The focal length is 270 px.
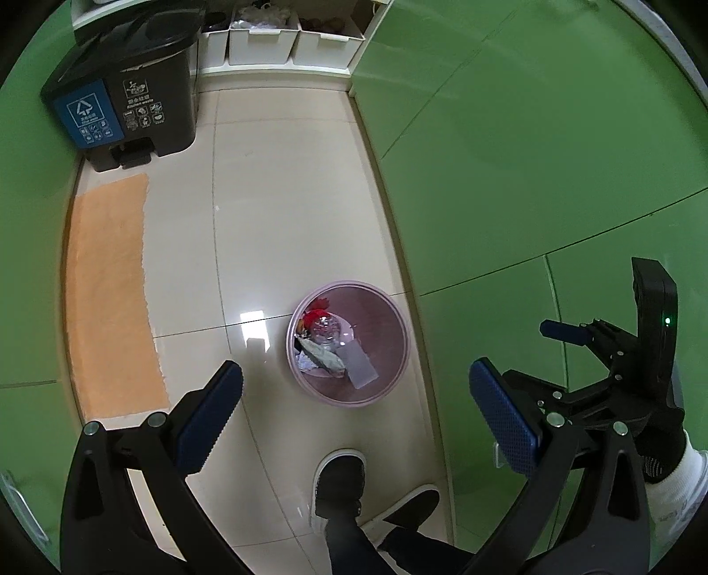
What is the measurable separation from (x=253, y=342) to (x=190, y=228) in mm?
315

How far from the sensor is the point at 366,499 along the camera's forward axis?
568 millimetres

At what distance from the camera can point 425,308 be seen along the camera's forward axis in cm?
64.8

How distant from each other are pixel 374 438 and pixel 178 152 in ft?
3.080

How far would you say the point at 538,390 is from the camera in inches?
6.00

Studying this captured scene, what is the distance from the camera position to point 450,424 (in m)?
0.598

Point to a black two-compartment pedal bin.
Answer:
[128,105]

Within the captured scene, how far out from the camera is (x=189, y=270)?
1.793 feet

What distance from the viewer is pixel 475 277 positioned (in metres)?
0.480

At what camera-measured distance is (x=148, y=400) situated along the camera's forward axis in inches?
17.69

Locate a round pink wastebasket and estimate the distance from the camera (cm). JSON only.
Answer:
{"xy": [390, 385], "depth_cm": 44.7}

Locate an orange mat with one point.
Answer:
(110, 301)

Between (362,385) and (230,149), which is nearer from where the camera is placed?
(362,385)

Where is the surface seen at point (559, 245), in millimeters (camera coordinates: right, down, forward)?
(294, -58, 304)

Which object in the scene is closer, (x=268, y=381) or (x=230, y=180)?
(x=268, y=381)

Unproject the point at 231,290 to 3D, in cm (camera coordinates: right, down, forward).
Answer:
(-27.6, 0.9, 57.4)

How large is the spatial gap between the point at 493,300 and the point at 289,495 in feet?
2.098

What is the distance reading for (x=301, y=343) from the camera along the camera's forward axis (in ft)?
1.877

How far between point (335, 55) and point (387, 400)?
107.1 cm
